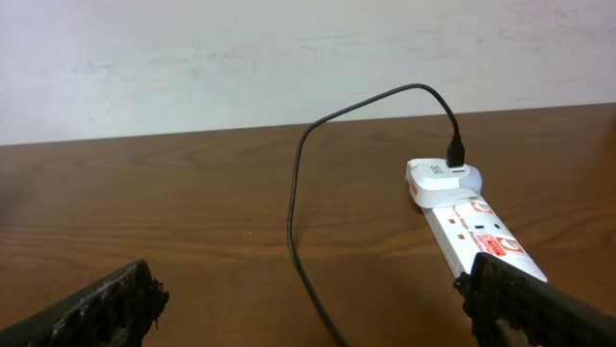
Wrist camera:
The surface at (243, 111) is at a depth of 0.609 m.
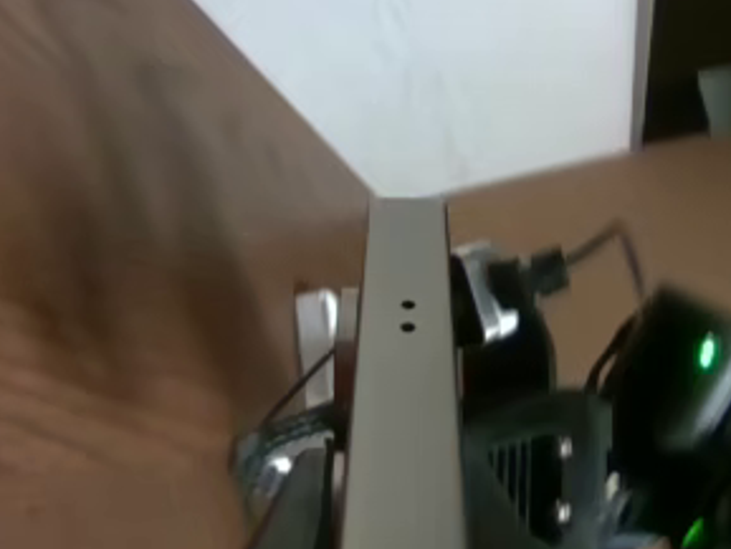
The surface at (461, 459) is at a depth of 0.083 m.
